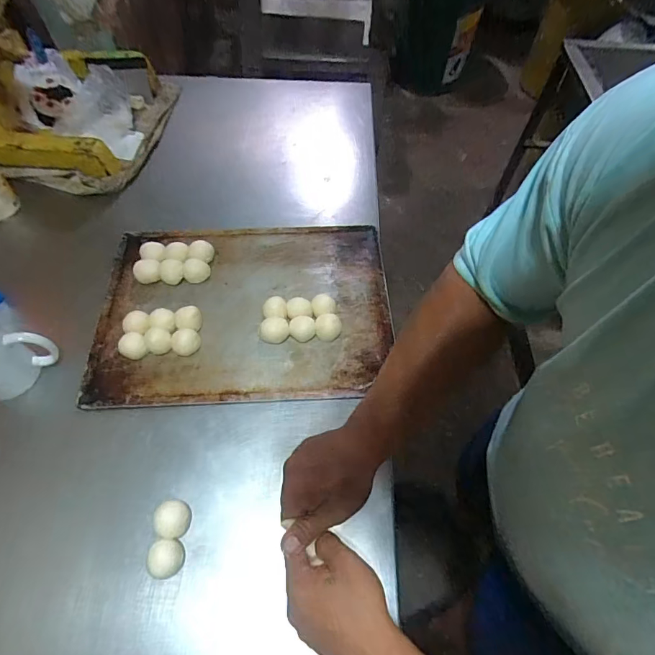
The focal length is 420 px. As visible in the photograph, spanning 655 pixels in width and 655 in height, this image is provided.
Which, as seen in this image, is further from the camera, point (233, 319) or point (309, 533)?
point (233, 319)

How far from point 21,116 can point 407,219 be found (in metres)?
1.52

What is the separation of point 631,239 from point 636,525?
0.533ft

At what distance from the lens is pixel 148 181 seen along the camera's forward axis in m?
0.84

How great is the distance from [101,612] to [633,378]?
0.56 m

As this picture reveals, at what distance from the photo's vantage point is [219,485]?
1.737ft

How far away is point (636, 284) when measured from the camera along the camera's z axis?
22.8cm

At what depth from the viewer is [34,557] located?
48.8cm

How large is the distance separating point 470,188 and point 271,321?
152.1 cm

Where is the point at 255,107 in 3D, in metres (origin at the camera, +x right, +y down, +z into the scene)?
(-0.162, -0.497, 0.939)

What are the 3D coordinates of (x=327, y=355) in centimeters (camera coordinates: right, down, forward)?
(0.1, 4.3, 62.3)

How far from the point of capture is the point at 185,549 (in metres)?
0.49

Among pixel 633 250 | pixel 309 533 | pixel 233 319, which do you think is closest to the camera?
pixel 633 250

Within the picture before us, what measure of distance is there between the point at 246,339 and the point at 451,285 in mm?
331

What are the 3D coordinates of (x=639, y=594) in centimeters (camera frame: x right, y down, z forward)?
(17.9, 15.4, 23.9)

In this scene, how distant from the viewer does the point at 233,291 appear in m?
0.69

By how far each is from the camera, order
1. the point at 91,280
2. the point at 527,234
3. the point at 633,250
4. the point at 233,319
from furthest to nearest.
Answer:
the point at 91,280 > the point at 233,319 > the point at 527,234 > the point at 633,250

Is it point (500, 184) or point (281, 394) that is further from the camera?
point (500, 184)

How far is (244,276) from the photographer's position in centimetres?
69.9

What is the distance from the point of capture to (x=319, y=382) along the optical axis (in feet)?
1.97

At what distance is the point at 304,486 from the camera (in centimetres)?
41.1

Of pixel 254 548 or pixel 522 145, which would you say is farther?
pixel 522 145

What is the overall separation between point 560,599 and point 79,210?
963 millimetres
